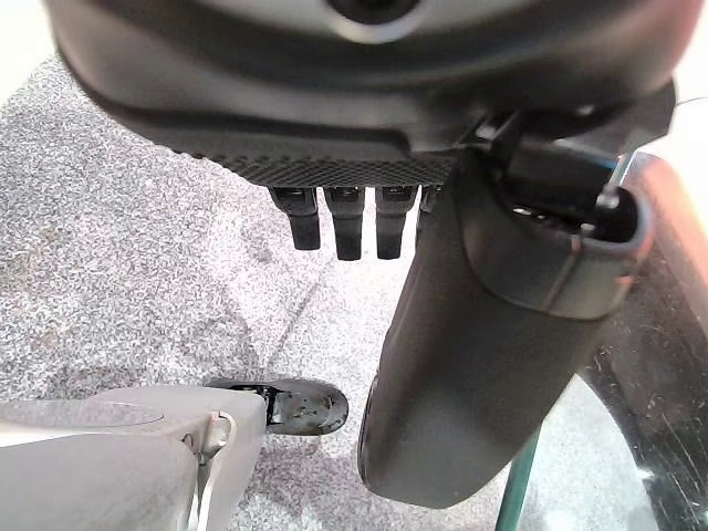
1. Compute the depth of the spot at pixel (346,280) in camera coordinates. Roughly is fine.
503 millimeters
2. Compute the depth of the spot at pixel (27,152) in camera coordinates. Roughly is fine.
419 millimeters
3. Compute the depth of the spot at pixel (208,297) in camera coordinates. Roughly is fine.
440 millimeters
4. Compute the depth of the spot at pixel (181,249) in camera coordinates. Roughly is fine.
448 millimeters
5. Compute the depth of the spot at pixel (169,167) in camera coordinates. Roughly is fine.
475 millimeters
